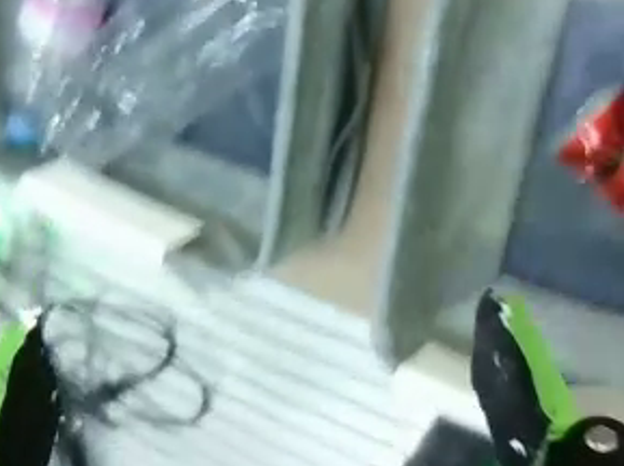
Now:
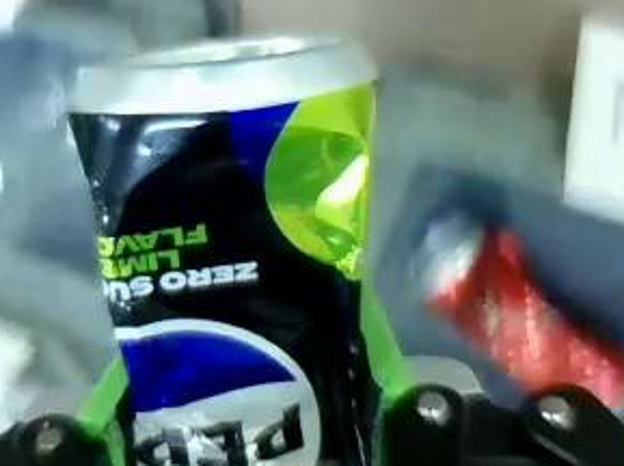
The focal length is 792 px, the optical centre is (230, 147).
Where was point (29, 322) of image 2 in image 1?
[206, 217]
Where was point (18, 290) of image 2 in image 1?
[198, 187]
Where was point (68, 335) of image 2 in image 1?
[239, 228]
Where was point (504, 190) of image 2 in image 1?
out of view
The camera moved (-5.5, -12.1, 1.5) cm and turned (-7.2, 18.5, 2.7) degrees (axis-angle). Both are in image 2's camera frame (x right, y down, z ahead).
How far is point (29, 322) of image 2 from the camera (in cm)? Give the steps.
Match in image 1: (206, 217)
Lens distortion: too large to triangulate
Depth ≈ 46.0 cm
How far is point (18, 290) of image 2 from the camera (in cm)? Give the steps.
Match in image 1: (198, 187)
Lens distortion: too large to triangulate
Depth ≈ 47.3 cm
